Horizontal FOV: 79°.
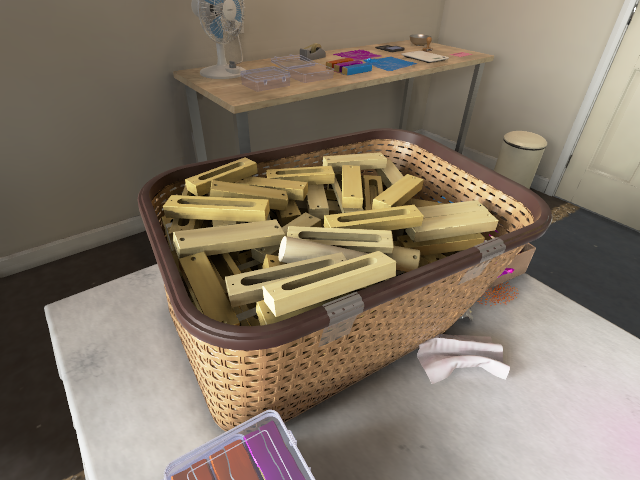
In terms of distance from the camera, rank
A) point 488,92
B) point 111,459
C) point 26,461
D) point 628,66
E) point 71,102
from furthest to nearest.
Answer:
point 488,92 → point 628,66 → point 71,102 → point 26,461 → point 111,459

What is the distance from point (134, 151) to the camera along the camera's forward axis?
1.941 m

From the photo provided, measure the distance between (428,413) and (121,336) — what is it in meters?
0.549

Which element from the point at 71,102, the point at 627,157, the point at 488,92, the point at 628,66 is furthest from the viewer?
the point at 488,92

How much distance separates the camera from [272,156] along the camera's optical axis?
0.764m

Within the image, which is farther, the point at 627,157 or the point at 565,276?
the point at 627,157

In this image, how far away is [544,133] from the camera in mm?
2495

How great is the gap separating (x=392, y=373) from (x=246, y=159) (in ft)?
1.506

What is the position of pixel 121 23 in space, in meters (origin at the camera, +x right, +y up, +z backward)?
(-0.840, 0.917, -1.653)

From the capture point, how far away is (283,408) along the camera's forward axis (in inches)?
21.45

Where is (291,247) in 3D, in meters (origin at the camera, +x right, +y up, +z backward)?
(-0.038, -0.010, -0.518)

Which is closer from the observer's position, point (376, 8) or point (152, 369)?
point (152, 369)

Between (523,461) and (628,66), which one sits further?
(628,66)

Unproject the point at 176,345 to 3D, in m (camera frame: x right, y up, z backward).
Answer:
(-0.257, -0.189, -0.698)

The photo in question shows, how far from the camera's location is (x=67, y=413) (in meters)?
1.316

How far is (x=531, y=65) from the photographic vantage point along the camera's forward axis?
7.932 ft

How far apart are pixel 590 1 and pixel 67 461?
3076mm

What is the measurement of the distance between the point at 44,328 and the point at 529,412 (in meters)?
1.769

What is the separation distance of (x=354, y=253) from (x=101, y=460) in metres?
0.452

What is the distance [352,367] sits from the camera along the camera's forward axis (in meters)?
0.574

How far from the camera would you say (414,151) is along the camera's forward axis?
0.855 metres

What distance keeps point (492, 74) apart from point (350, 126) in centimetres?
100.6

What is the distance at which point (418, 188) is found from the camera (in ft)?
2.356
